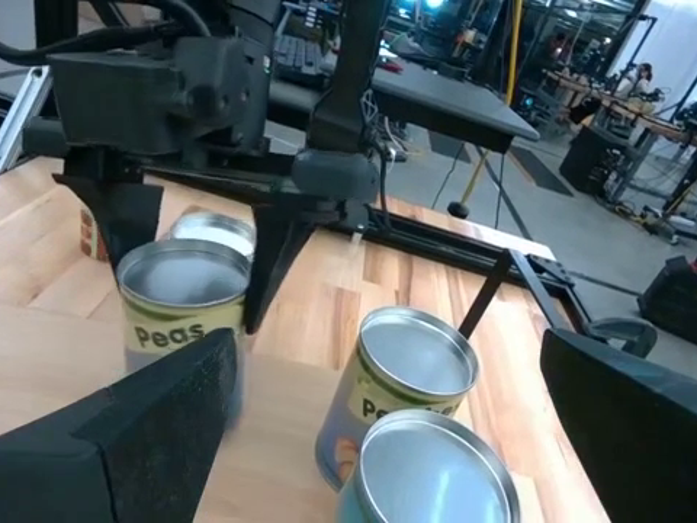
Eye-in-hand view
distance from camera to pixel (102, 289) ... 42.1 cm.
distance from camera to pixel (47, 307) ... 38.5 cm.
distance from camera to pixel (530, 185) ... 382.6 cm.
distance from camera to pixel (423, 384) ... 23.5 cm.
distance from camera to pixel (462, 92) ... 105.6 cm.
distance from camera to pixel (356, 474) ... 18.2 cm.
